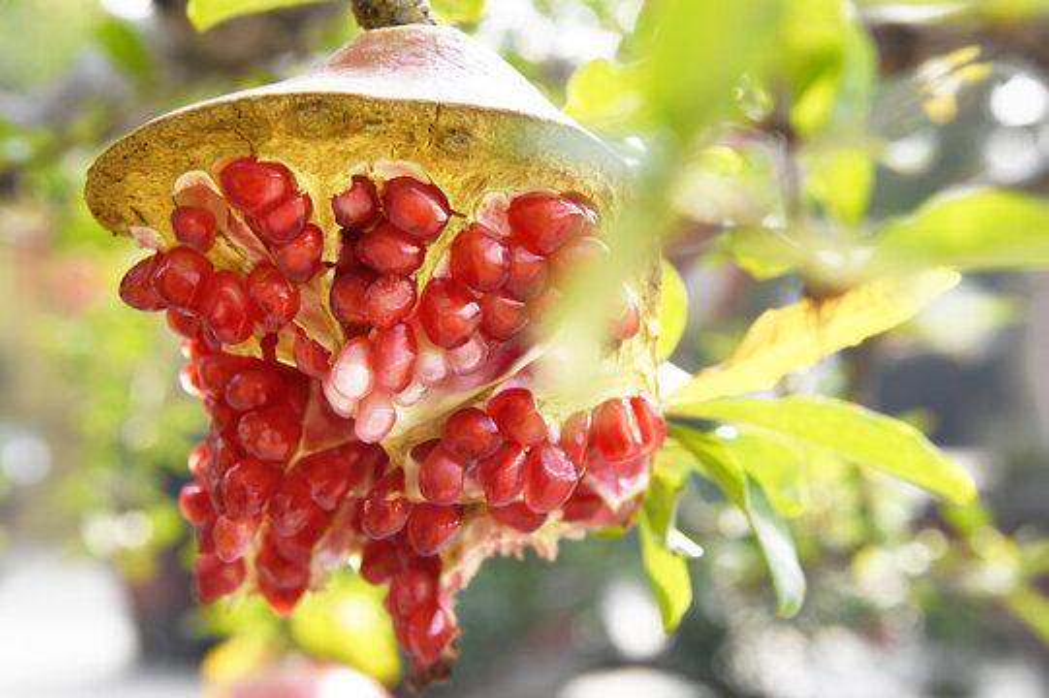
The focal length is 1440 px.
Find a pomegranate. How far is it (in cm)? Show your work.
Pixel: (382, 322)
Edge pixels: (313, 72), (446, 671)
Apparent size = √((446 - 313)² + (671 - 72)²) = 614 px
True size ≈ 9.1 cm
Distance = focal length · true size / apparent size = 1440 · 9.1 / 614 = 21.3 cm
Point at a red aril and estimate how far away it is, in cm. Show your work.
Pixel: (254, 185)
Edge pixels: (220, 183), (291, 187)
Apparent size = √((291 - 220)² + (187 - 183)²) = 71 px
True size ≈ 1.0 cm
Distance = focal length · true size / apparent size = 1440 · 1.0 / 71 = 20.3 cm
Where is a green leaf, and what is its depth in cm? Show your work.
Pixel: (850, 437)
Edge pixels: (679, 406), (970, 479)
Apparent size = √((970 - 679)² + (479 - 406)²) = 300 px
True size ≈ 5.0 cm
Distance = focal length · true size / apparent size = 1440 · 5.0 / 300 = 24.0 cm
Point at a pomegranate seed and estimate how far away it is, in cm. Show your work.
Pixel: (545, 222)
Edge pixels: (507, 216), (590, 227)
Apparent size = √((590 - 507)² + (227 - 216)²) = 84 px
True size ≈ 1.2 cm
Distance = focal length · true size / apparent size = 1440 · 1.2 / 84 = 20.6 cm
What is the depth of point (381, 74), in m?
0.194
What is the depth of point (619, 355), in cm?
22.2
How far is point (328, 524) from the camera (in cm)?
23.6
